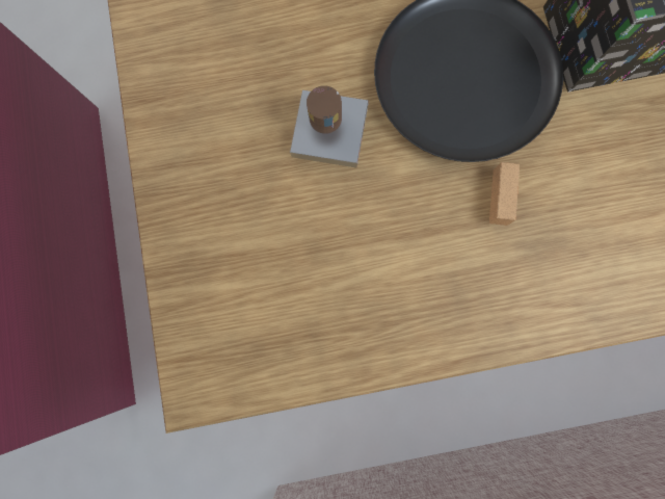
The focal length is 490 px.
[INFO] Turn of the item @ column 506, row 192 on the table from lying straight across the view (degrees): 83
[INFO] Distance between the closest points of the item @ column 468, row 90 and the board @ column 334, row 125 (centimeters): 1.1
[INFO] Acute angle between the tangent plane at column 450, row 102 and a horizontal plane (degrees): 0
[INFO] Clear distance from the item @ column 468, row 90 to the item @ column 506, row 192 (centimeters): 0.7
